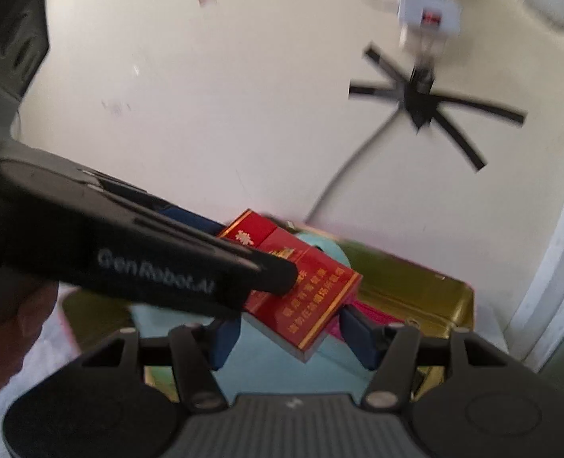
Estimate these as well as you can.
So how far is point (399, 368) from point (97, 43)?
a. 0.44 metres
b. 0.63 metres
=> b.
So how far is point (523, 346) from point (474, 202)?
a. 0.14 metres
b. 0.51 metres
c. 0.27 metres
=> c.
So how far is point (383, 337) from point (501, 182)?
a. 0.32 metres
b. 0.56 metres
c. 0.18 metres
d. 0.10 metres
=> a.
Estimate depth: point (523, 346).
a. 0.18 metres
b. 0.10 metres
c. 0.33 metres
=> c.
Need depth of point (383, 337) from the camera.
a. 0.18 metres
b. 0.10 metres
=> b.
